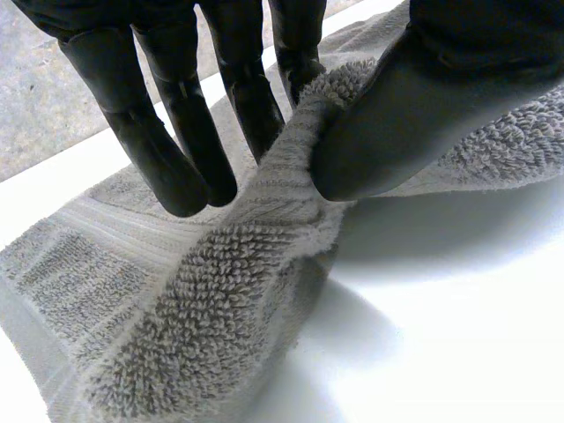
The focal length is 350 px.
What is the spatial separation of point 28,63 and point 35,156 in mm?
137

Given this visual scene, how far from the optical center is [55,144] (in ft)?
1.830

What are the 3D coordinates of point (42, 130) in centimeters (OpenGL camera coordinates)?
(-37.9, 13.2, -54.1)

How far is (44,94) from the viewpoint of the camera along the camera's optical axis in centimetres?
52.9

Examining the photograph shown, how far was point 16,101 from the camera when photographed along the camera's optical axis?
0.512 metres

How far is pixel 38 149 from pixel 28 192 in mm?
127

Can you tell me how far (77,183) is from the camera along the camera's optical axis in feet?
1.389

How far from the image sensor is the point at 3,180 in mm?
531

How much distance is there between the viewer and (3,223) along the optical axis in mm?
398

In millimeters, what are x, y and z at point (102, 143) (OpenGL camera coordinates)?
(-279, 111, -533)

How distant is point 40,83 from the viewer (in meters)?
0.523

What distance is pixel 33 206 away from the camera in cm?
40.9

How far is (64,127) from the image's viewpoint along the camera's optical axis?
55.7 centimetres

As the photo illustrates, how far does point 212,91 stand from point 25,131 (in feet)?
0.971

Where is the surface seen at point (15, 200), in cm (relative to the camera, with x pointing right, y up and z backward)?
(-34.8, 1.8, -44.5)
